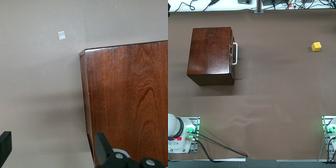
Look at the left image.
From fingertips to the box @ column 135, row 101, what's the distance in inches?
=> 11.1 in.
